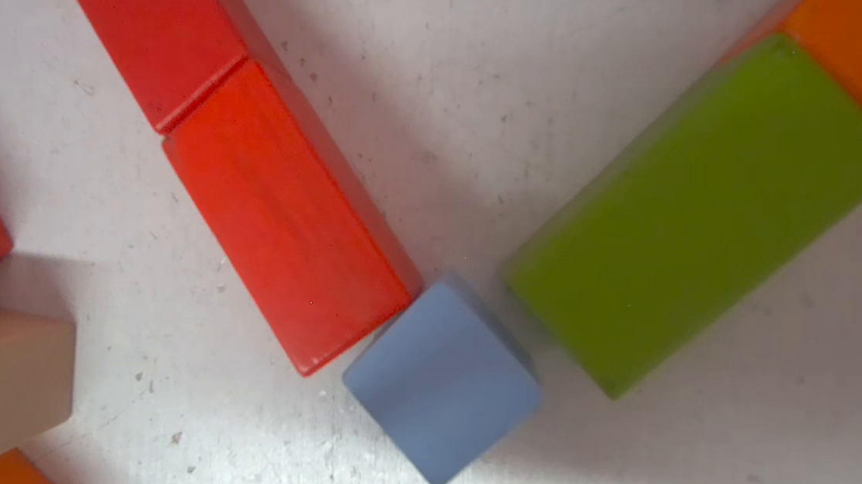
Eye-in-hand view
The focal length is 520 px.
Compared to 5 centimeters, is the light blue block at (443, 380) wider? Nope
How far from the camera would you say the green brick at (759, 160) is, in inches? 3.7 inches.
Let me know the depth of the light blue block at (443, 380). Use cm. The light blue block at (443, 380) sits about 10.7 centimeters away.
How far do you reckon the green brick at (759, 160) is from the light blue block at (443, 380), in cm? That's roughly 6.9 centimeters.
